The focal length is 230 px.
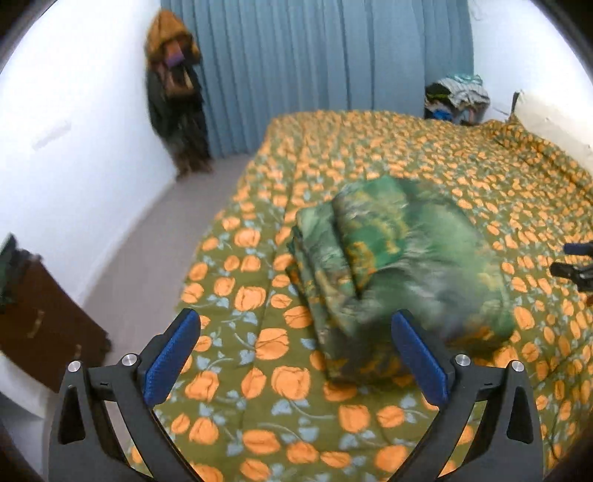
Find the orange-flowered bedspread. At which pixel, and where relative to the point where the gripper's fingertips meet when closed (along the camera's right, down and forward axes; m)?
[370,156], offset (0.268, -0.353, 0.600)

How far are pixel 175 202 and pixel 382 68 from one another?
2217 mm

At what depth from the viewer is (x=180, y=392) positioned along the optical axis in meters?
0.23

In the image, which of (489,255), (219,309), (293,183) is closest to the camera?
(489,255)

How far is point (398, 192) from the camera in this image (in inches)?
10.29

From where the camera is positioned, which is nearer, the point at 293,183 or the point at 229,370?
the point at 229,370

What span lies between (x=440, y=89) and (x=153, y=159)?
2777 millimetres

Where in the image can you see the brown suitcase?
(44, 337)

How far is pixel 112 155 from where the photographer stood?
1165mm

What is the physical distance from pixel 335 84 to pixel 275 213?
5.948 feet

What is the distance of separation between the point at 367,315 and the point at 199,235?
54.84 inches

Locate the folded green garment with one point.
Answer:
(400, 259)

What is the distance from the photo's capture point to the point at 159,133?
1527mm

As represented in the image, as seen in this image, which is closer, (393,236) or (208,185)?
(393,236)

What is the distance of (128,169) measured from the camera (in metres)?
1.37

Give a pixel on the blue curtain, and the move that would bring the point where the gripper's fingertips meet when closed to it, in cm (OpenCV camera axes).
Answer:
[315,66], offset (17.8, -158.4, 138.7)

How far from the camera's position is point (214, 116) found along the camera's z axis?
5.992 feet

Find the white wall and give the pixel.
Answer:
(74, 129)

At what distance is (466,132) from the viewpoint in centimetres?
105.5

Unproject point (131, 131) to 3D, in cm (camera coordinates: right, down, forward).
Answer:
(-129.5, -91.7, 129.5)

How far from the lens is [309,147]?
838 millimetres

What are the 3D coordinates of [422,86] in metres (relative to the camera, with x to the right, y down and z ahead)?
(1.194, -1.499, 1.498)
